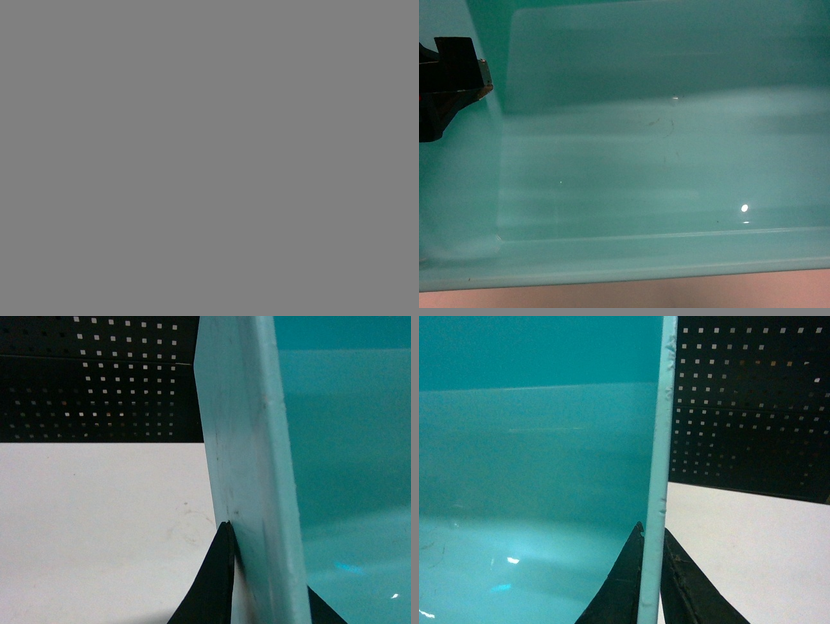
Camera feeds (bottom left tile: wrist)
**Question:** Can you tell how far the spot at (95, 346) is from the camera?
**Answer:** about 22.4 inches

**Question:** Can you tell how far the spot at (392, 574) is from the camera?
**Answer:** about 6.1 inches

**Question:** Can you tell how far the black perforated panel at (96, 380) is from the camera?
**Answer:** about 23.9 inches

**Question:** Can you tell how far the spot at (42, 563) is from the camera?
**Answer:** about 11.4 inches

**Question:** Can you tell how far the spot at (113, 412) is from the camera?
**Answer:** about 24.9 inches

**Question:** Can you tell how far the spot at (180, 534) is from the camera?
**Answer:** about 13.1 inches

